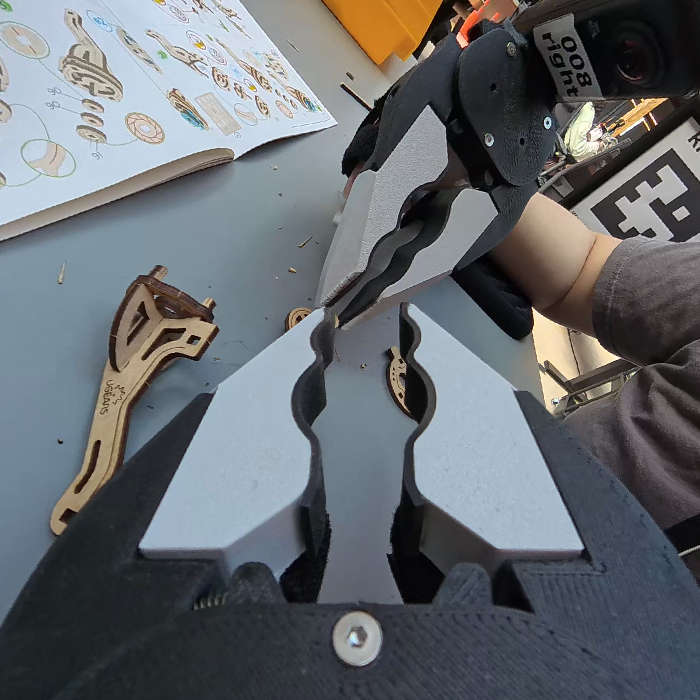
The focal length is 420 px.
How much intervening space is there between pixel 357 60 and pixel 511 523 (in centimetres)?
52.5

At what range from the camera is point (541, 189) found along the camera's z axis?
2.649m

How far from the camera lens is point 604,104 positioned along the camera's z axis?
336.5 cm

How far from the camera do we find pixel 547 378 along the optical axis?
8.538 feet

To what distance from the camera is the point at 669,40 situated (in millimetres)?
137

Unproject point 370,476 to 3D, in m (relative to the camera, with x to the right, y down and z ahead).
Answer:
(0.011, 0.060, 0.198)

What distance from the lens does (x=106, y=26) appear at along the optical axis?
188 mm

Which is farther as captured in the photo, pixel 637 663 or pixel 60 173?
pixel 60 173

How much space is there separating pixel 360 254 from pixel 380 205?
23mm

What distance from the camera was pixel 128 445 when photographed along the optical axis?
135 mm

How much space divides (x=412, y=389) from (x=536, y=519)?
45 millimetres

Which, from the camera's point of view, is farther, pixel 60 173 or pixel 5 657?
pixel 60 173

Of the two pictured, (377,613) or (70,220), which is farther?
(70,220)

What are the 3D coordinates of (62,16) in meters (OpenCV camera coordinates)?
(-0.114, -0.133, 0.173)

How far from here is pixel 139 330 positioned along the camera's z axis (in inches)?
5.52

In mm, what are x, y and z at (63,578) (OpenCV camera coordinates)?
(-41, 33, 63)

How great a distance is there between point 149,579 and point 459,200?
19.3 cm

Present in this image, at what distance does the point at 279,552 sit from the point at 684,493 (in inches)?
12.00

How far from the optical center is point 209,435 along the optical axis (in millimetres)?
86

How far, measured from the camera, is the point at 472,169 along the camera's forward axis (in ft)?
0.701

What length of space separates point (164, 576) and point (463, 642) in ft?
0.139
